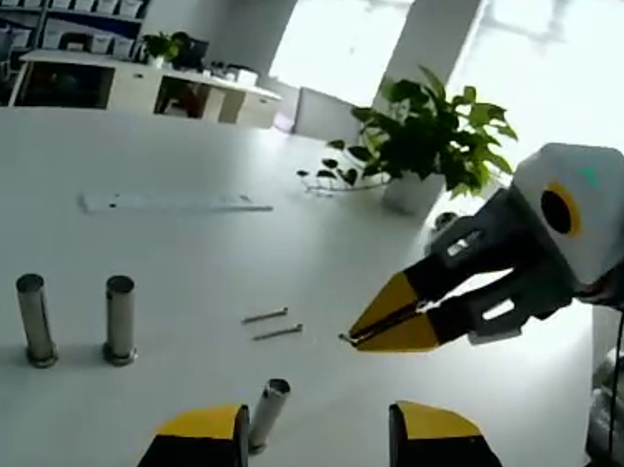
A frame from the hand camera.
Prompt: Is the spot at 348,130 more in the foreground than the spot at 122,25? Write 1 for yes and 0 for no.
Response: 1

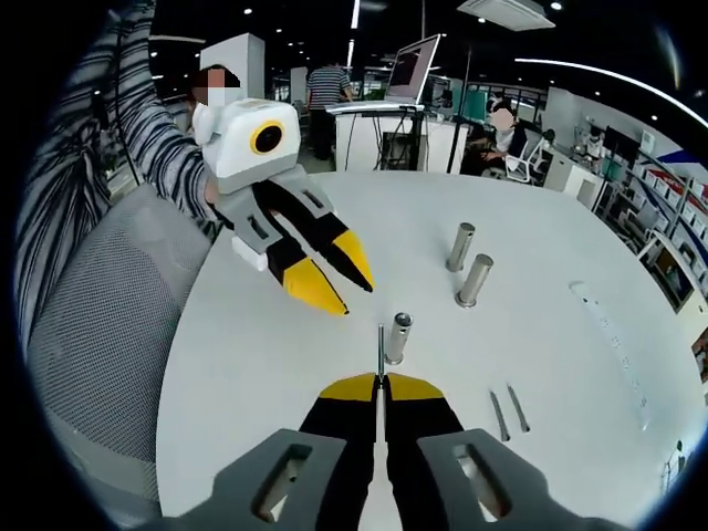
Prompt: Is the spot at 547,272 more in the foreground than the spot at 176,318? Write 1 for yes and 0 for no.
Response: 0

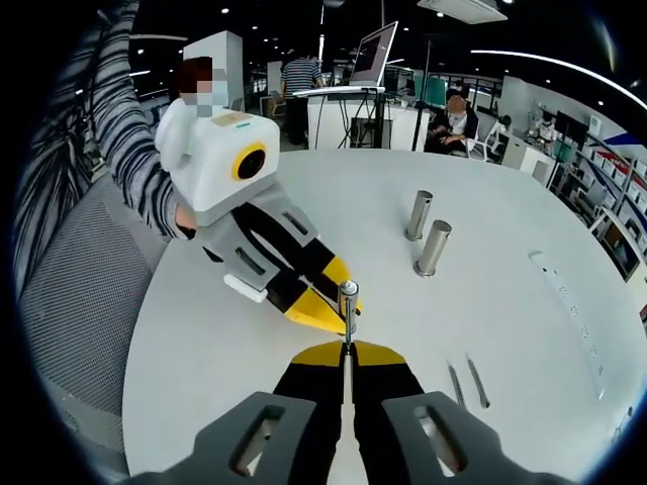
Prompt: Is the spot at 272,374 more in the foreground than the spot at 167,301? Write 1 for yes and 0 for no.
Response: 1

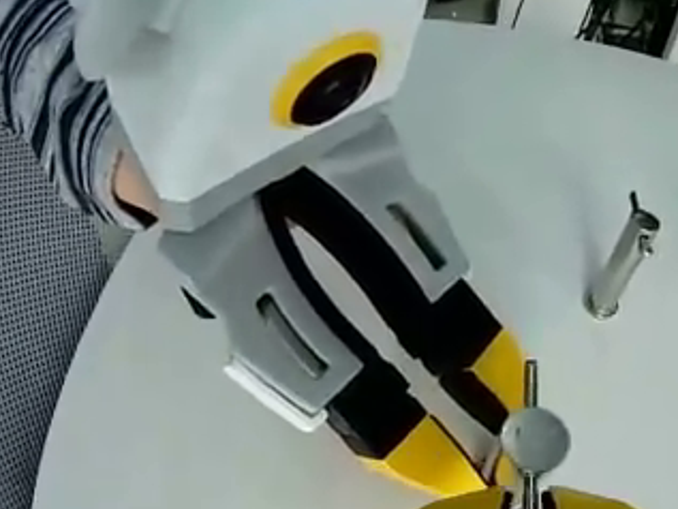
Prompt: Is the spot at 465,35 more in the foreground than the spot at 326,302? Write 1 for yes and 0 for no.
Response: 0

